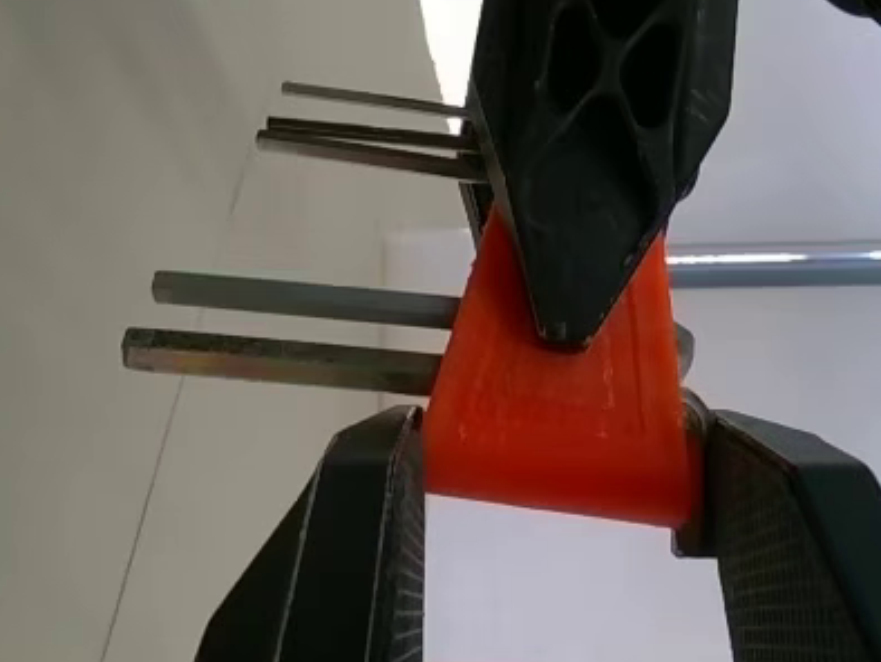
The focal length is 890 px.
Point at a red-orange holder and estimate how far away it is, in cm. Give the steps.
Position in the image: (564, 428)
Edges: (449, 350), (680, 387)
Apparent span = sqrt((680 - 449)^2 + (387 - 350)^2) = 234 px
Actual span ≈ 2.7 cm
Distance from the camera = focal length * actual span / apparent span = 890 * 2.7 / 234 = 10.3 cm
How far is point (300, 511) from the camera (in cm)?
7.5
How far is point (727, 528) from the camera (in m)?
0.09
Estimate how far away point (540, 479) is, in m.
0.10
